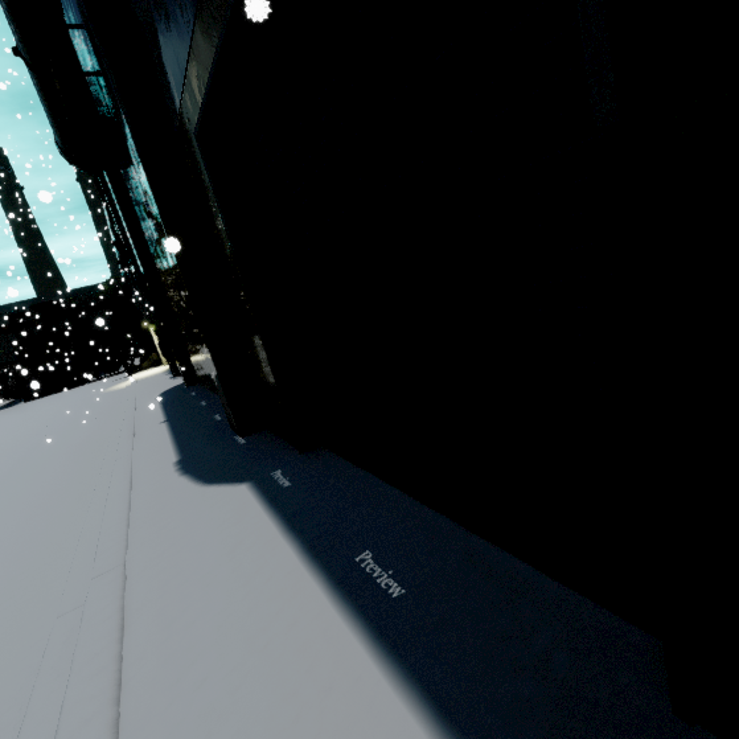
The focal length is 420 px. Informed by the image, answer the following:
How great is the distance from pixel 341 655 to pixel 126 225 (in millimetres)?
16858

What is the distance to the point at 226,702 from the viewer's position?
2491mm

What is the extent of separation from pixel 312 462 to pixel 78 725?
3.52m

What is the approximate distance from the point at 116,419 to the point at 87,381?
1209 inches

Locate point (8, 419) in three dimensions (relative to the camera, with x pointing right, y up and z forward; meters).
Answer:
(-23.08, -3.27, 26.14)

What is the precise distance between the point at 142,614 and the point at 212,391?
10.8 meters

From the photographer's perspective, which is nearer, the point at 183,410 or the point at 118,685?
the point at 118,685

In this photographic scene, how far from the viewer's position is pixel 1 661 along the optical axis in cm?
378

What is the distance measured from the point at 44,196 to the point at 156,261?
32.4ft

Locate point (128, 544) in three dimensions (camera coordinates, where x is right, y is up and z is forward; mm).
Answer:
(-2848, -2072, 4849)

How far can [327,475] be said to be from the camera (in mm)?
5236

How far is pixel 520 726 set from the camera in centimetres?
200

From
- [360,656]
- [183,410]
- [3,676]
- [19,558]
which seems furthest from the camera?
[183,410]

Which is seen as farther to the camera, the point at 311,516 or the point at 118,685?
the point at 311,516

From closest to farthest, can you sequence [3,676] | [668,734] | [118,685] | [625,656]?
[668,734], [625,656], [118,685], [3,676]

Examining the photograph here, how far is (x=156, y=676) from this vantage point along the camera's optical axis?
283 cm

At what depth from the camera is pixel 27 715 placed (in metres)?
2.99

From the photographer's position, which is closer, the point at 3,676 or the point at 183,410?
the point at 3,676

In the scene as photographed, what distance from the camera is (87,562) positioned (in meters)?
5.06

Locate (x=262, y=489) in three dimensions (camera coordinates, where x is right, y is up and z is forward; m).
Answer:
(-1.38, -1.55, 5.31)

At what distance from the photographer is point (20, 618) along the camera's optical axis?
440 centimetres

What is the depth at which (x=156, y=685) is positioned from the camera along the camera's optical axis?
275 cm

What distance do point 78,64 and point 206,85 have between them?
49.1 ft
